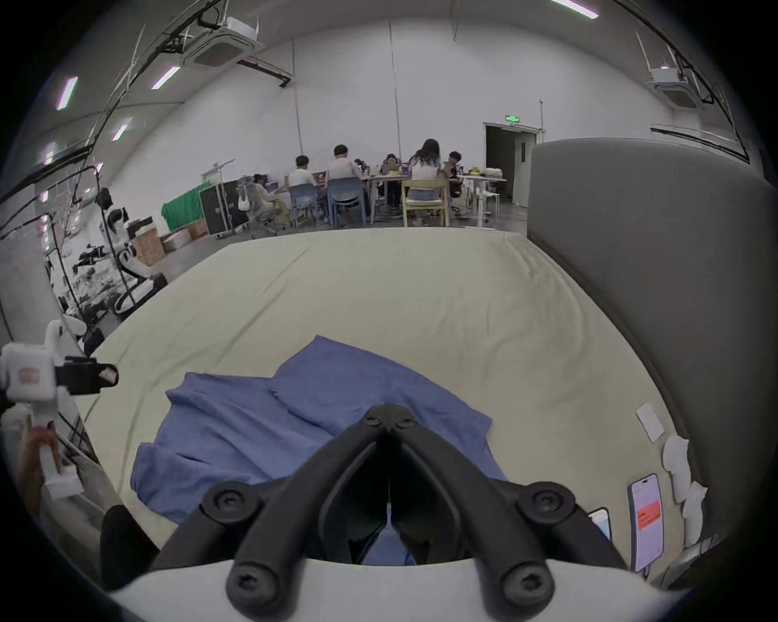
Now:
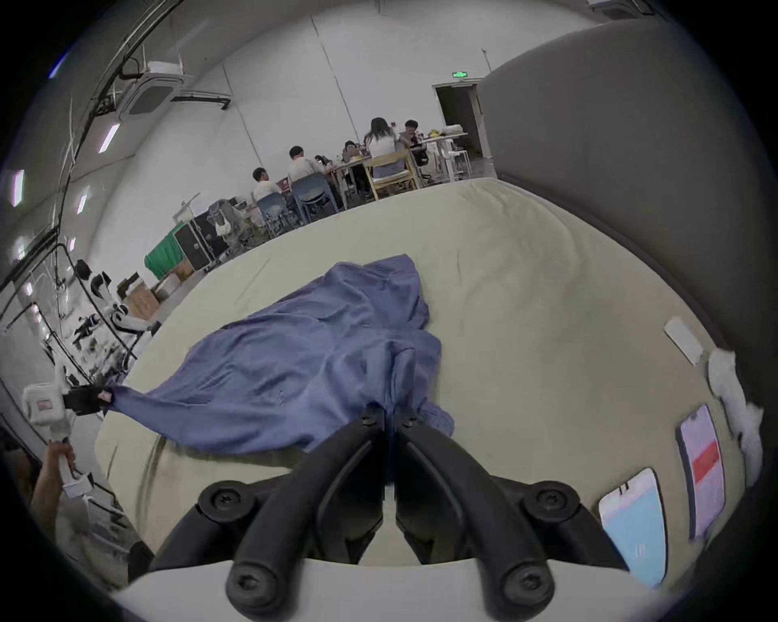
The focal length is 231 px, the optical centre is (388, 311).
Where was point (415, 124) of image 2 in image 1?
[458, 156]
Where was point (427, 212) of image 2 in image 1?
[462, 257]
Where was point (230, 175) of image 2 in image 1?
[267, 152]
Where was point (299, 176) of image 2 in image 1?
[338, 176]
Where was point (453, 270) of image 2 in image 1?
[482, 322]
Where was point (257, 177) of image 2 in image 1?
[299, 165]
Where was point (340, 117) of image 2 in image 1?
[389, 127]
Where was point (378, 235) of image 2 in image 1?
[415, 266]
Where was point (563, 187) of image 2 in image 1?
[586, 267]
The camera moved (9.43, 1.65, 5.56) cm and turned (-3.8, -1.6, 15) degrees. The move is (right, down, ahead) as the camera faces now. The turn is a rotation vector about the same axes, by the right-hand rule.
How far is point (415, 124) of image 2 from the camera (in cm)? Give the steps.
Match in image 1: (458, 156)
Lens distortion: too large to triangulate
Depth by eye ≈ 311.2 cm
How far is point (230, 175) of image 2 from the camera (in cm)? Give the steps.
Match in image 1: (267, 152)
Lens distortion: too large to triangulate
Depth by eye ≈ 477.5 cm
